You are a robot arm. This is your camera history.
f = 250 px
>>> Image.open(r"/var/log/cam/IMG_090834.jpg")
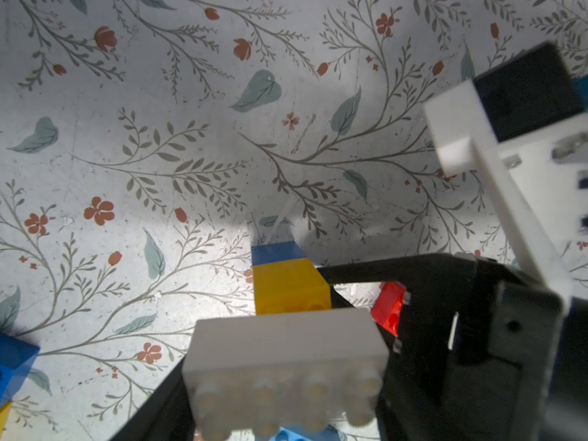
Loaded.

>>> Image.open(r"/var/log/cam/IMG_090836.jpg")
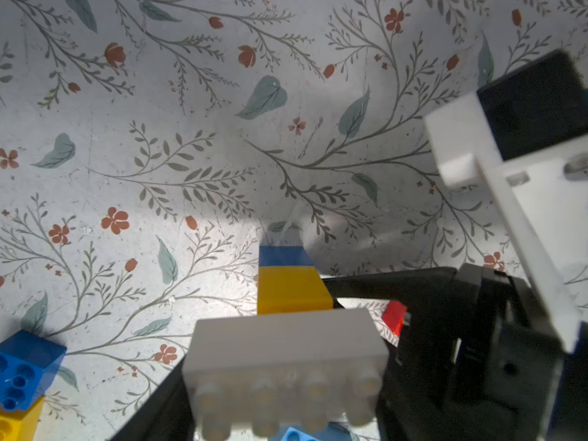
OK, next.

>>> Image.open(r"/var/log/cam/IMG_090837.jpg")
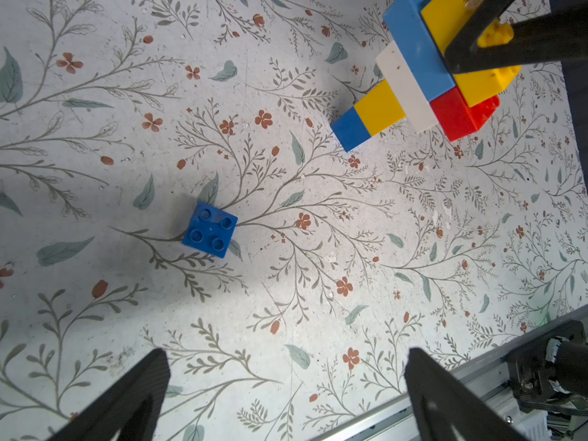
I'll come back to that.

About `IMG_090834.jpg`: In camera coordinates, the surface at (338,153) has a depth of 7 inches.
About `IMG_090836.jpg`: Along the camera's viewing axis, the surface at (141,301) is 7 inches out.
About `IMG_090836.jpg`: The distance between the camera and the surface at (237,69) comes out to 6 inches.
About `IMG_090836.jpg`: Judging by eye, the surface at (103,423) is 7 inches from the camera.
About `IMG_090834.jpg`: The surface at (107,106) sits 6 inches from the camera.
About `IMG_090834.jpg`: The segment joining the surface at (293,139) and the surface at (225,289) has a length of 4 inches.
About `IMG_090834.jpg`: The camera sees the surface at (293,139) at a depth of 7 inches.
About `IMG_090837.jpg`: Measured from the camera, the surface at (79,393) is 6 inches away.
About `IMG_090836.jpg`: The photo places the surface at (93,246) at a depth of 6 inches.
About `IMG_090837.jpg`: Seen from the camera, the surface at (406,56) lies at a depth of 6 inches.
